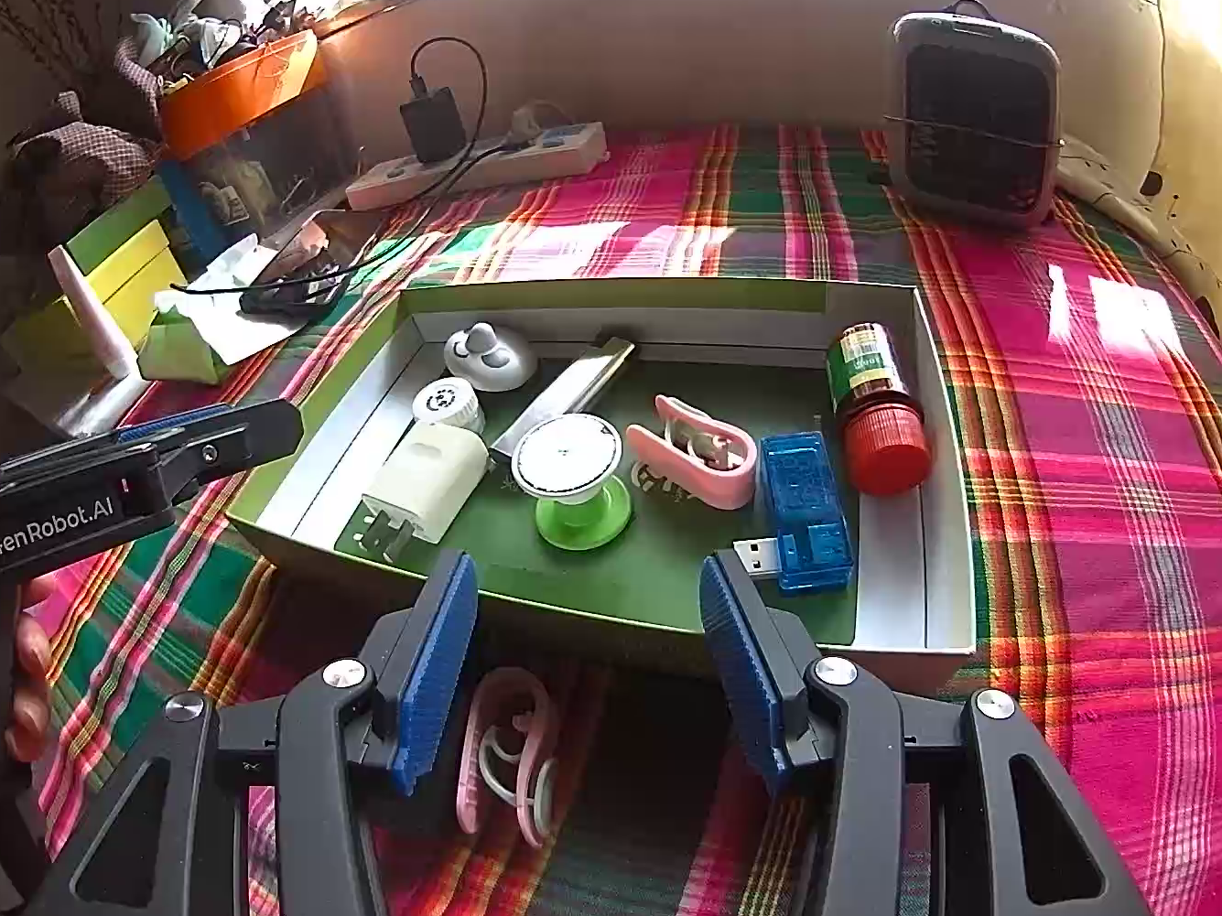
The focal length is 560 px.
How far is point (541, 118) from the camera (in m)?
0.48
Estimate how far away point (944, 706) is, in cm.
6.7
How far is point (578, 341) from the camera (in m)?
0.26
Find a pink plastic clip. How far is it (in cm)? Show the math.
Position in the image: (701, 455)
Edges: (677, 484), (714, 420)
Size in the image = sqrt((714 - 677)**2 + (484 - 420)**2) = 74 px
Physical size ~ 2.5 cm
Depth = focal length * physical size / size in the image = 560 * 2.5 / 74 = 18.9 cm
